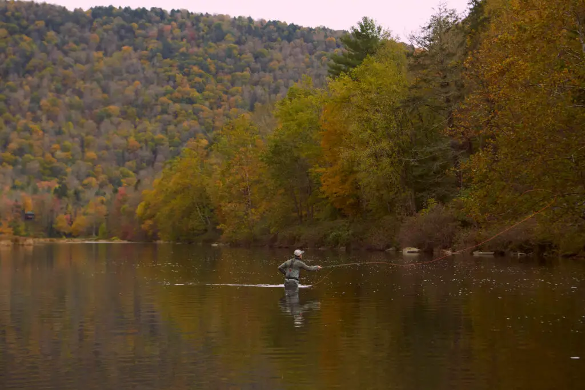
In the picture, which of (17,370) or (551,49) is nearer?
(17,370)

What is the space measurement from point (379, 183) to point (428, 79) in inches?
369

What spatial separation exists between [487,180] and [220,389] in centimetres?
2562

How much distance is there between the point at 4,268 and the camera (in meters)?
50.8

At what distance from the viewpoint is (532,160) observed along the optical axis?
35188 millimetres

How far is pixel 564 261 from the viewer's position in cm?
4800

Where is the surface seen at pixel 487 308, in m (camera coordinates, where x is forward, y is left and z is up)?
(24.59, -5.74, -3.33)

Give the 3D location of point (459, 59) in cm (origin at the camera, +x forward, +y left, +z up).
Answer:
(6738, -1347, 1092)

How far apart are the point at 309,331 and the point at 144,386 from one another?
7035mm

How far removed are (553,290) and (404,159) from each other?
124 ft

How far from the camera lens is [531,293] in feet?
94.6

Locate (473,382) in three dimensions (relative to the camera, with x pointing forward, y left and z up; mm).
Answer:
(13914, -3011, -3130)

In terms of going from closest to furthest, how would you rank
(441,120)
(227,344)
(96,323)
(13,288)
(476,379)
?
1. (476,379)
2. (227,344)
3. (96,323)
4. (13,288)
5. (441,120)

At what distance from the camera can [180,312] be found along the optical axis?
24969mm

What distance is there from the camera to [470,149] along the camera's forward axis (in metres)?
66.9

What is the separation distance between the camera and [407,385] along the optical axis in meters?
13.8

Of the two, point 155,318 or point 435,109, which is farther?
point 435,109

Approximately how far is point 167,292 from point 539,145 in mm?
16332

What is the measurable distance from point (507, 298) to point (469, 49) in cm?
4652

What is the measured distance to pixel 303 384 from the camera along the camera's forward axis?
14.0 metres

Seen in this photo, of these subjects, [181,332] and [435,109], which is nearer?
[181,332]

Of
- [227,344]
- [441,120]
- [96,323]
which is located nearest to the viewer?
[227,344]

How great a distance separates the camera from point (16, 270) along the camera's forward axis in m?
48.3
